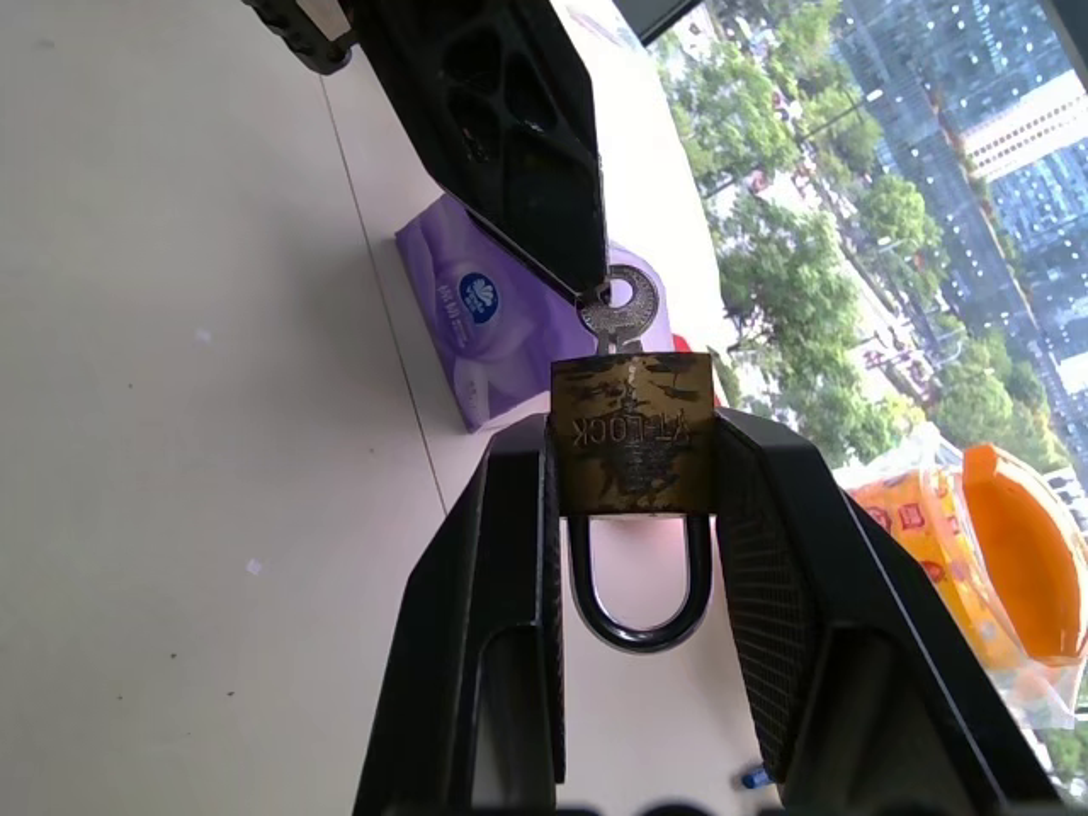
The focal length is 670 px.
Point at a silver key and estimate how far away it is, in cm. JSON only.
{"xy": [617, 327], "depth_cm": 10.8}
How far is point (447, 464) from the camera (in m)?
0.327
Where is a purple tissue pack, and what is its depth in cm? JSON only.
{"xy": [500, 327], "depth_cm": 31.4}
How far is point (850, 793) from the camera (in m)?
0.062
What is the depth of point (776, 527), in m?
0.068
